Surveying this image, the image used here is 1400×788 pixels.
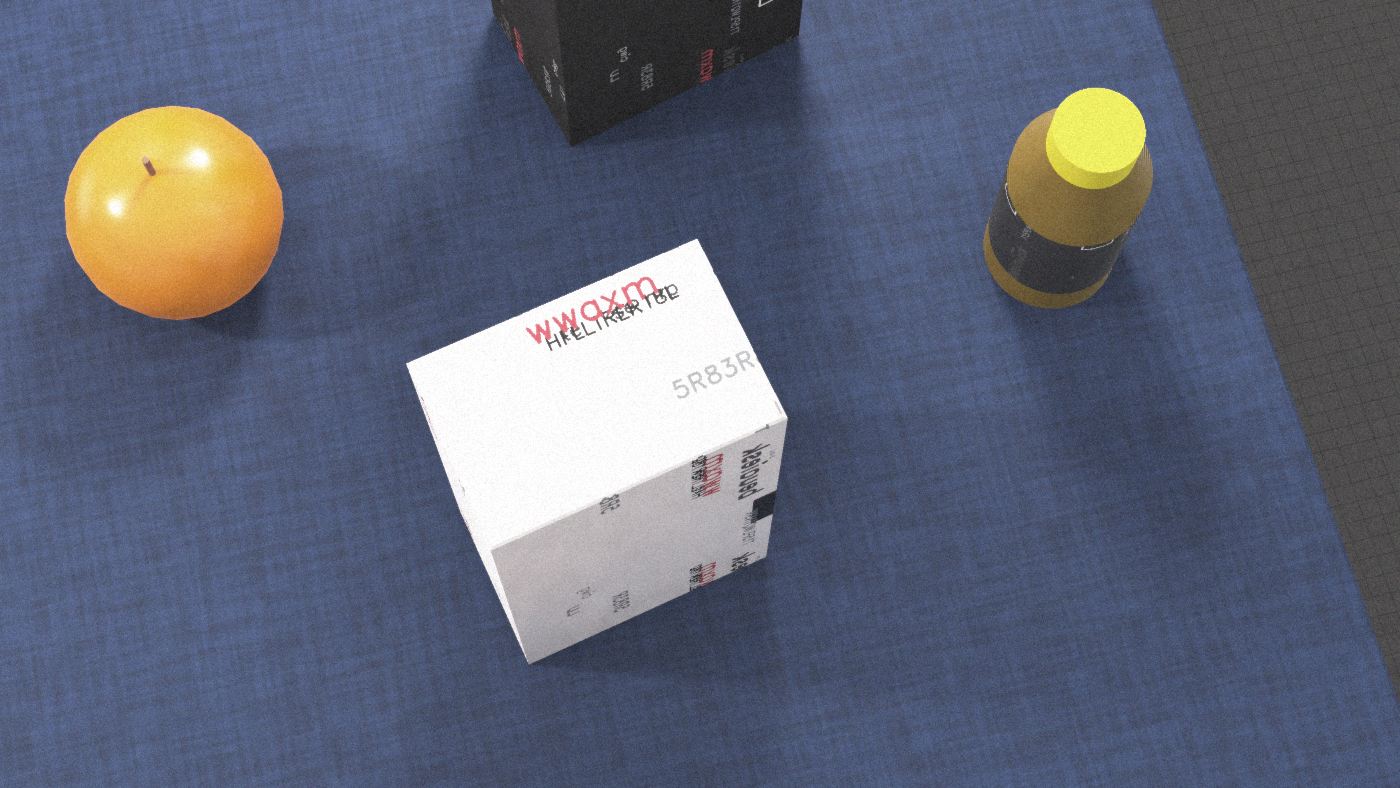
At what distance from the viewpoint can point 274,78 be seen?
2.646 ft

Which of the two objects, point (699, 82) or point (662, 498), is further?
point (699, 82)

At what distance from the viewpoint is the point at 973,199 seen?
79.3 centimetres

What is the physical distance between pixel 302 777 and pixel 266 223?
0.19 meters

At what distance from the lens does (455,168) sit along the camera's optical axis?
2.610 ft

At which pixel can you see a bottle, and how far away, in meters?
(1069,199), 0.706 meters

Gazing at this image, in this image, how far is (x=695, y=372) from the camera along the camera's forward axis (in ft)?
1.98

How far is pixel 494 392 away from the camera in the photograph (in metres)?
0.60

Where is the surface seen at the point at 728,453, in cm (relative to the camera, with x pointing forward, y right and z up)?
(60.5, 0.8, -1.7)

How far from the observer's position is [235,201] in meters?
0.73

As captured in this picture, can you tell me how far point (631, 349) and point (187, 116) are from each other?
22.0cm

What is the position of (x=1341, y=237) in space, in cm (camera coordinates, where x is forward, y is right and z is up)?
(162.8, 48.6, 11.9)

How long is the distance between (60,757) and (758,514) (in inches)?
9.92

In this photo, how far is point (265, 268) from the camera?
751 mm

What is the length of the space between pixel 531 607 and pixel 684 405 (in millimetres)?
103

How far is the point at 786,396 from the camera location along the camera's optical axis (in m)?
0.77

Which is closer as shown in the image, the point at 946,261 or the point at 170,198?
the point at 170,198

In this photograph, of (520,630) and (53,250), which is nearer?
(520,630)
